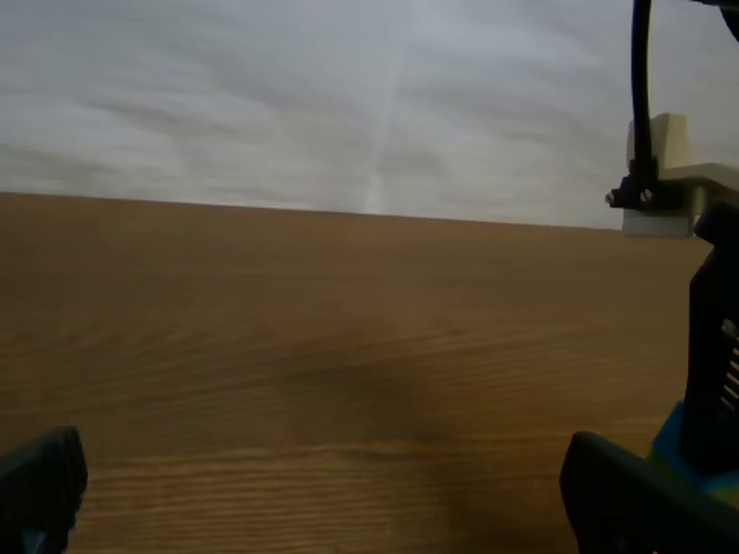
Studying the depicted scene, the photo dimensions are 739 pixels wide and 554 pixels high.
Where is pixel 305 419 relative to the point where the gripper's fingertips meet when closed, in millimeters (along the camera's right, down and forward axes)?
(-34, 62, 243)

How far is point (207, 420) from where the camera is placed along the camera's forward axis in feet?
1.039

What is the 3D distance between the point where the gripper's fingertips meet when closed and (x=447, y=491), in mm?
248

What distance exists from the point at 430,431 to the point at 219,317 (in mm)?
195

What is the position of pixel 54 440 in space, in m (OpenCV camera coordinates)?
(-0.057, 0.030, 0.085)

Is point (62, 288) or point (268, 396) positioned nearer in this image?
point (268, 396)

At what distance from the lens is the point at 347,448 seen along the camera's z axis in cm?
32.6

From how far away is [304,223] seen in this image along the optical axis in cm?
61.6

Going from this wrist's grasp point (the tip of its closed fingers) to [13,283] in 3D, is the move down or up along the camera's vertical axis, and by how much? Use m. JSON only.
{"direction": "up", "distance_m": 0.030}

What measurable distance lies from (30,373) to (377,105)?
0.471 m

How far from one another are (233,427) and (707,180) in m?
0.283

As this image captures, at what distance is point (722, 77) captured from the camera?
2.456 feet

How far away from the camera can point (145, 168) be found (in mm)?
564

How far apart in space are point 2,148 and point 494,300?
558 mm

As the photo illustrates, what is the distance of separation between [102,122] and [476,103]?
45.1 centimetres

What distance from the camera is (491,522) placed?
0.305m

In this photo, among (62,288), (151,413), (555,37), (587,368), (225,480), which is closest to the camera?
(225,480)

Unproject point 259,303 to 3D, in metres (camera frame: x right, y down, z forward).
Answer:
(-0.100, 0.025, 0.446)

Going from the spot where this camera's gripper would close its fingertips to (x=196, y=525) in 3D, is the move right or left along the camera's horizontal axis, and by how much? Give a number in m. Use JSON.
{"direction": "left", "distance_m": 0.082}

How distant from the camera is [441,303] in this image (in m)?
0.518

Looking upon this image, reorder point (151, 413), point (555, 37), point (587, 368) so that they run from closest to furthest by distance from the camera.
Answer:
point (151, 413), point (587, 368), point (555, 37)

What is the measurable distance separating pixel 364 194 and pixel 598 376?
1.163 feet

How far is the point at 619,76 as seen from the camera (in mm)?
694

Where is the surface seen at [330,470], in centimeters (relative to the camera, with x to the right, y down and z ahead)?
(-2.5, 12.0, 30.8)

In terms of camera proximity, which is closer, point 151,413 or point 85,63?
point 151,413

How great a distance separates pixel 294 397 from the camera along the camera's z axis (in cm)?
35.4

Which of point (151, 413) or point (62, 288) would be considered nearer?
point (151, 413)
